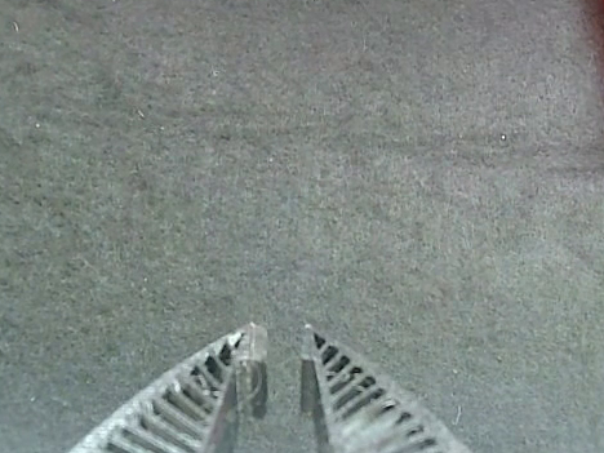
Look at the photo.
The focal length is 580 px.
Query: Which sits further from the lens, the point at [151, 56] or the point at [356, 305]?
[1] the point at [356, 305]
[2] the point at [151, 56]
Result: 2
Query: I want to know how far the bare black fabric tabletop @ [134, 143] is from the camera.
[1] 19.4 centimetres
[2] 8.1 centimetres
[3] 12.5 centimetres
Result: 1
Query: What's the z-distance of the point at [551, 114] from the camera?
[1] 20.6 centimetres
[2] 11.7 centimetres
Result: 1
